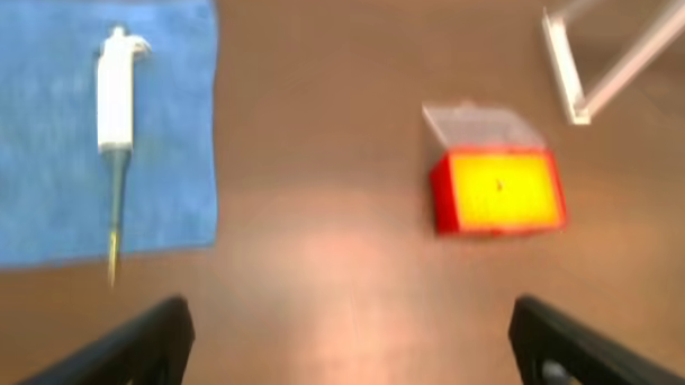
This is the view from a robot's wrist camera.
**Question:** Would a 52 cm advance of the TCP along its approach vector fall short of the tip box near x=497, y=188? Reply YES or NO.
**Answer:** NO.

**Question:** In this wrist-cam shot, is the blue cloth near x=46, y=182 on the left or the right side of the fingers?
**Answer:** Left.

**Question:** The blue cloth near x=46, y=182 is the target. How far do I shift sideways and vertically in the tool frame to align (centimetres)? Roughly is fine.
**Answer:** 31 cm left and 9 cm down.

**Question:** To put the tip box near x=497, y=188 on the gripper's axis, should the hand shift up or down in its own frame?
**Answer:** Down.

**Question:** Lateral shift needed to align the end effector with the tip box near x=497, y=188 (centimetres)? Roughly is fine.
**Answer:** 14 cm right.

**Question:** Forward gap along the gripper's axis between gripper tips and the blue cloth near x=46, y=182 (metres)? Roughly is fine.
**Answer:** 0.24 m.

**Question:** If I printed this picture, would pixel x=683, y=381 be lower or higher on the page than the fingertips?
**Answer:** Lower.

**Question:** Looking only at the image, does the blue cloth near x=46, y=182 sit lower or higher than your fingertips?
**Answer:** Higher.

